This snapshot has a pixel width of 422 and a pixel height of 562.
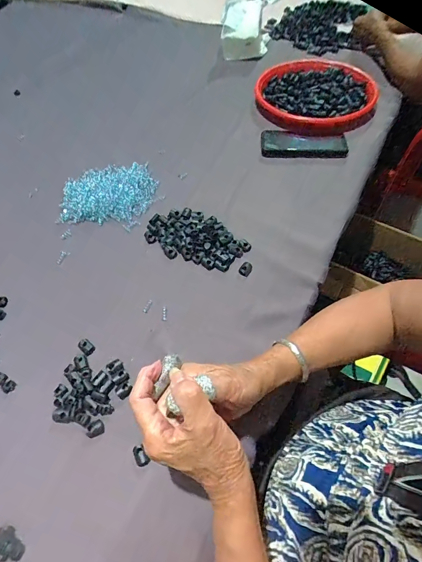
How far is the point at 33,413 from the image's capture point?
58.9 cm

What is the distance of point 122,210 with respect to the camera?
583mm

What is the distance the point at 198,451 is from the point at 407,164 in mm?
862

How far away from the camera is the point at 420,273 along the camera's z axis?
3.237 feet

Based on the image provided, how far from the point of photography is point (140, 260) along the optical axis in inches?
21.67

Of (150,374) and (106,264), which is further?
(106,264)

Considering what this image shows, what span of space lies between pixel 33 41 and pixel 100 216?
4.062ft

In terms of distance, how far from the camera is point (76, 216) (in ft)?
1.917

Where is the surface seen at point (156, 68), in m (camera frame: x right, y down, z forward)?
(-0.177, -0.689, 1.098)

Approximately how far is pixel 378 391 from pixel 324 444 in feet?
0.521

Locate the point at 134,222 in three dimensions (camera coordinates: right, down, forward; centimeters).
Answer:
(-13.0, -10.0, 57.3)

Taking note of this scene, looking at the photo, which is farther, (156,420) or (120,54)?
(120,54)

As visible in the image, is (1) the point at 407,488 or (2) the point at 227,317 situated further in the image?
(2) the point at 227,317

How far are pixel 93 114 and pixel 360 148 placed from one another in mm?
1120

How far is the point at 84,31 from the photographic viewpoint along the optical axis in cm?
123.0

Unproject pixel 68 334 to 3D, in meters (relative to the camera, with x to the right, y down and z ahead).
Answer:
(-0.259, 0.097, 0.608)

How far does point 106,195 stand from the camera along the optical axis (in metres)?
0.592

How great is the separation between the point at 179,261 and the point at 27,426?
39.4 centimetres

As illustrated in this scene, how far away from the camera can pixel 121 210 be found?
58.2 cm

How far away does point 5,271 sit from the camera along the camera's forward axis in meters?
0.573

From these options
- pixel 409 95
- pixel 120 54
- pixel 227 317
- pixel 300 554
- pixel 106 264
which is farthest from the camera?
pixel 120 54

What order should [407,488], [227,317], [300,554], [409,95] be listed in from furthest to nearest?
1. [409,95]
2. [227,317]
3. [300,554]
4. [407,488]

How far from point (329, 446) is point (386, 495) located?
4.02 inches
